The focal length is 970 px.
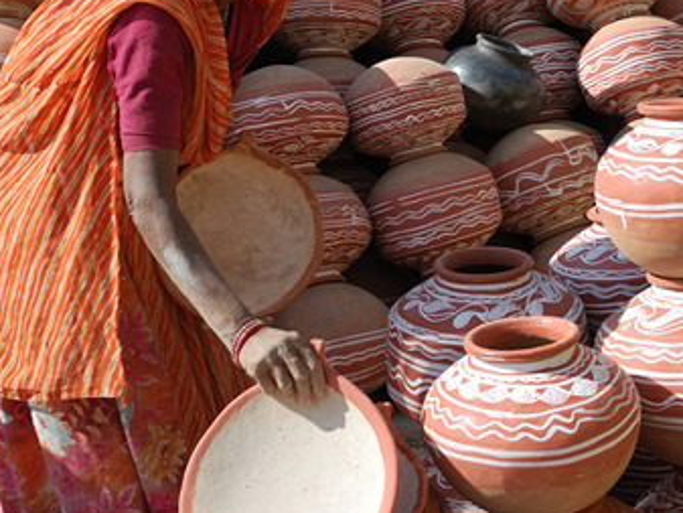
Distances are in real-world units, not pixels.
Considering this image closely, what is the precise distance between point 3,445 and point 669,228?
1530 millimetres

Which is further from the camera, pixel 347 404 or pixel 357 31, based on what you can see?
pixel 357 31

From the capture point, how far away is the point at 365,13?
422 centimetres

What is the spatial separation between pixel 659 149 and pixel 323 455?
1066 millimetres

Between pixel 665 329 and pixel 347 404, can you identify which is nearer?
pixel 347 404

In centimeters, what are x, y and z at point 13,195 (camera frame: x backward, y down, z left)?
(-200, -12, 65)

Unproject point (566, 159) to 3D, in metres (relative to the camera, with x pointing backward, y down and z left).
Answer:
(-4.02, -0.41, -0.95)

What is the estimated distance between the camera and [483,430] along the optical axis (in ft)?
6.26

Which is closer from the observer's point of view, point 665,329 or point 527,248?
point 665,329

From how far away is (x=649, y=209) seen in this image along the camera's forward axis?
2181mm

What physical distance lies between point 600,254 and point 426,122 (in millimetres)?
1026

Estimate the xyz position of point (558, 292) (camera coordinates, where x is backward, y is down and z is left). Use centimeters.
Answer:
(-285, 11, -64)

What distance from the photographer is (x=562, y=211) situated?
4.04 metres

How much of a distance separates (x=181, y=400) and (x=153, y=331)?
0.17m

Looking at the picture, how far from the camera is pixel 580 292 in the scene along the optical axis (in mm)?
3126

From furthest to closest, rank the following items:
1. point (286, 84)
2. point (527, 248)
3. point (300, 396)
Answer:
1. point (527, 248)
2. point (286, 84)
3. point (300, 396)

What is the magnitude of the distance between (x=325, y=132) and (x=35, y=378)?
76.8 inches

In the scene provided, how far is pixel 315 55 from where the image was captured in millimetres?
4272

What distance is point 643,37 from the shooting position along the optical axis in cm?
422

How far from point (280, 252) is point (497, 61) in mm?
2199

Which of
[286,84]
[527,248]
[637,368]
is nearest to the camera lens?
[637,368]

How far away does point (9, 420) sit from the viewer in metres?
2.12

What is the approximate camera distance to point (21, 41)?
2.03 meters
